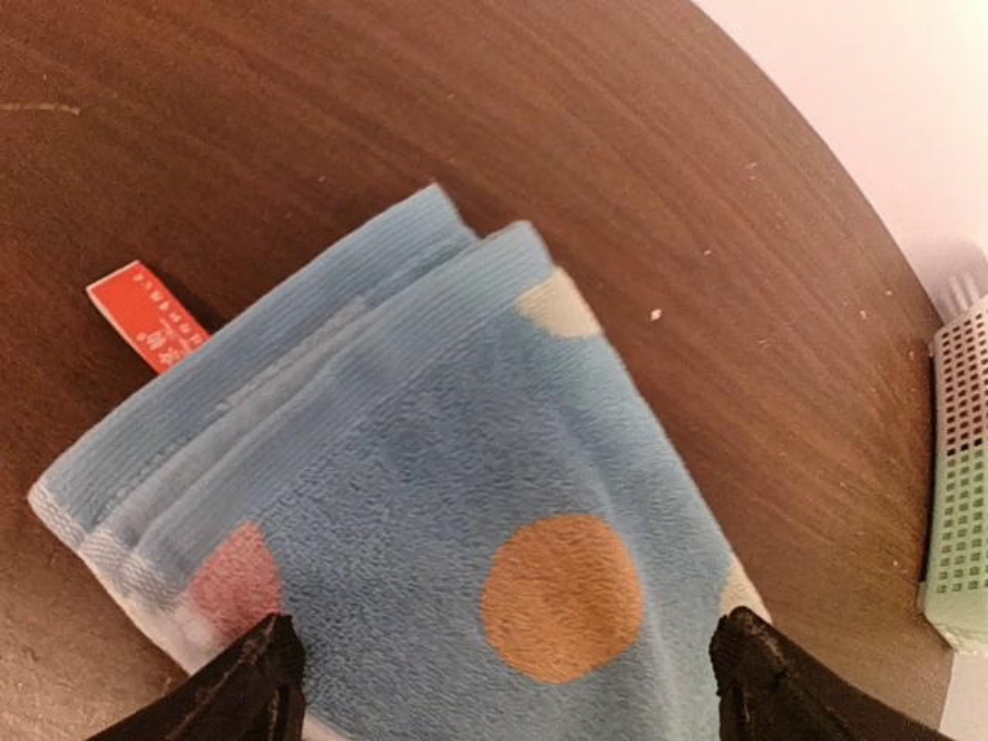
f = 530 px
Q: Vertically in the image, from the small red sewn-in tag to the towel at column 412, row 459: up or down?
A: down
Q: if the gripper shifts left, is it moving toward the small red sewn-in tag?
A: Yes.
Q: In the picture, does the towel at column 412, row 459 sit to the left or to the right of the jaws of the gripper?
A: left
